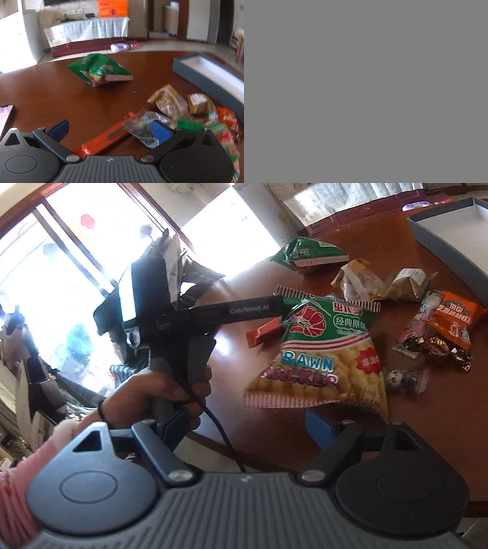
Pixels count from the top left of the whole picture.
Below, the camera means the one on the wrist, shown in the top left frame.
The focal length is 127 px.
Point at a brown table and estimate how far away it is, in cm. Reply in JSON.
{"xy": [46, 93], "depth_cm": 30.1}
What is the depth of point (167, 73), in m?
0.346
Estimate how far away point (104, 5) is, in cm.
145.8
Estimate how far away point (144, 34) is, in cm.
214.2
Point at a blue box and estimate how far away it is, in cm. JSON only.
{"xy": [212, 76], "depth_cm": 31.6}
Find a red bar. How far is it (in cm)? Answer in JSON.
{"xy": [105, 139], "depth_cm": 18.3}
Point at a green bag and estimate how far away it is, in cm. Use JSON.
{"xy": [99, 69], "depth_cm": 25.5}
